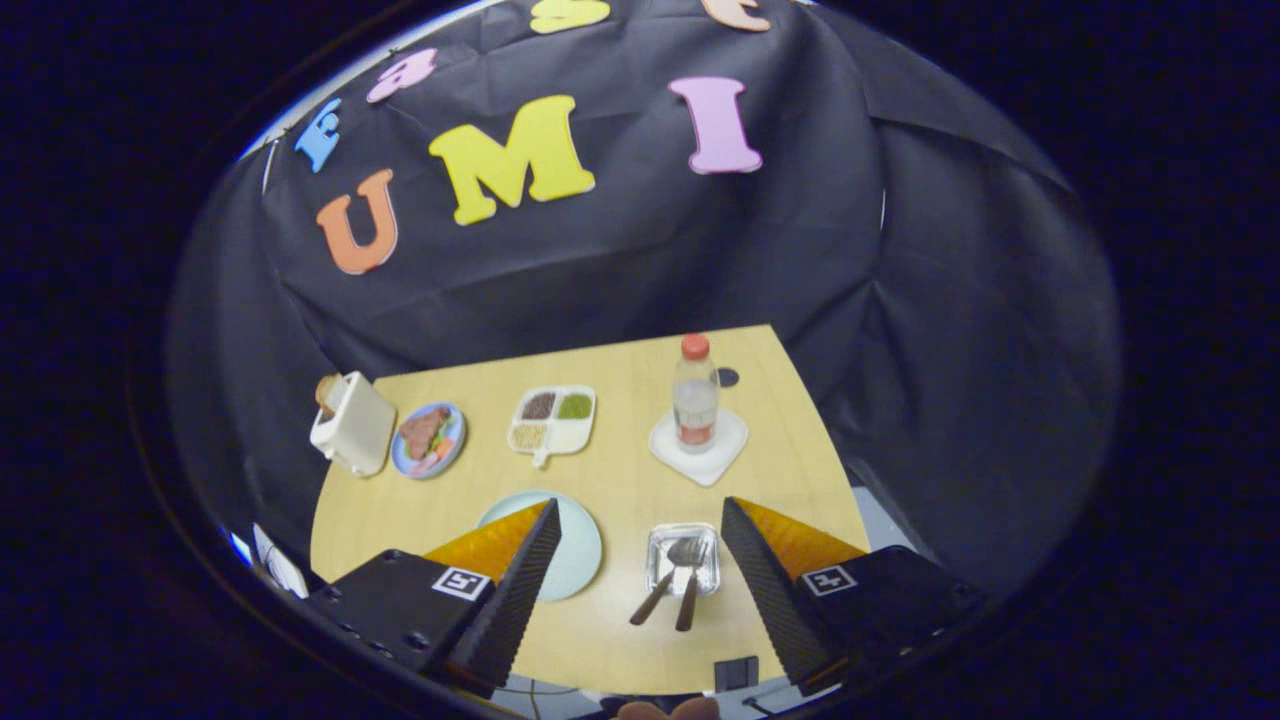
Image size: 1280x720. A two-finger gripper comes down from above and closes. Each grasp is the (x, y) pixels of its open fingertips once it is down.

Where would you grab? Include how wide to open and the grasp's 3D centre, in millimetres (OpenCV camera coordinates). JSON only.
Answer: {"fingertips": [[672, 357], [719, 357]], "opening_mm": 53, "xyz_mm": [53, -12, 366]}

